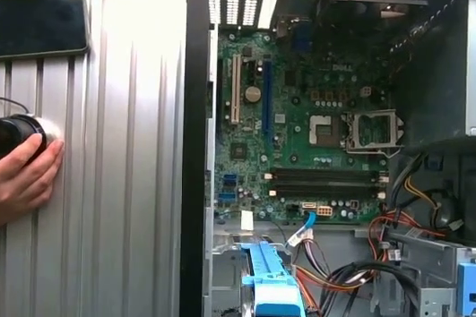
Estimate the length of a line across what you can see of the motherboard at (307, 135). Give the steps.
Physical span ≈ 22.5 cm
Edge pixels: (305, 215), (311, 46)
Span in pixels = √((311 − 305)² + (215 − 46)²) = 169 px
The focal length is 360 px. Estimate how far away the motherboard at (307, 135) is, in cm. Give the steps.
Depth = focal length × physical span / span in pixels = 360 × 22.5 / 169 = 47.9 cm
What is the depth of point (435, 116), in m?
0.384
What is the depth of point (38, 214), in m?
0.466
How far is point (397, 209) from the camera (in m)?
0.442
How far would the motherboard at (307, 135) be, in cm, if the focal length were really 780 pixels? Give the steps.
Depth = focal length × physical span / span in pixels = 780 × 22.5 / 169 = 103.8 cm
